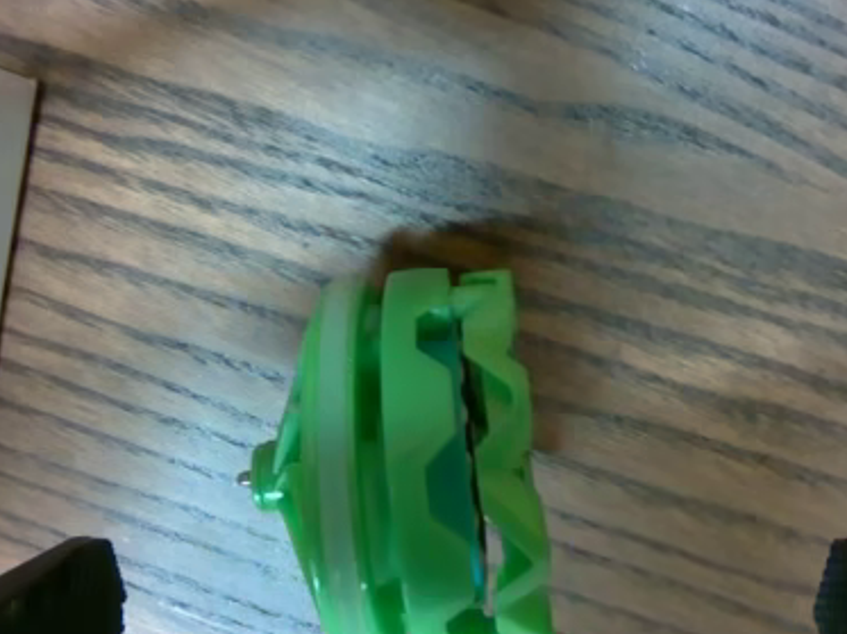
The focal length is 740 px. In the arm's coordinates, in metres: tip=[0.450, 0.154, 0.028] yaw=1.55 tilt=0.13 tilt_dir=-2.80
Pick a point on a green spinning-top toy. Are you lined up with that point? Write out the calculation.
Green spinning-top toy: pixel (416, 471)
Going straight down, the gripper lands at: (457, 581)
Offset right in the picture ≈ -0.003 m
Offset up in the picture ≈ 0.024 m
Picture right, in the arm's axes = (cos(yaw), sin(yaw)) = (cos(1.55), sin(1.55)) = (0.021, 1.000)
Picture up, in the arm's axes = (-sin(yaw), cos(yaw)) = (-1.000, 0.021)
Move = offset right * picture right + offset up * picture up = -0.003 * (0.021, 1.000) + 0.024 * (-1.000, 0.021) = (-0.024, -0.002) m
Goal = tip + move = (0.450, 0.154) + (-0.024, -0.002) = (0.426, 0.152) m
Distance to move = sqrt((-0.024)^2 + (-0.002)^2) = 0.024 m
Lined up (within 0.02 m)? 0.024 >= 0.02, so no
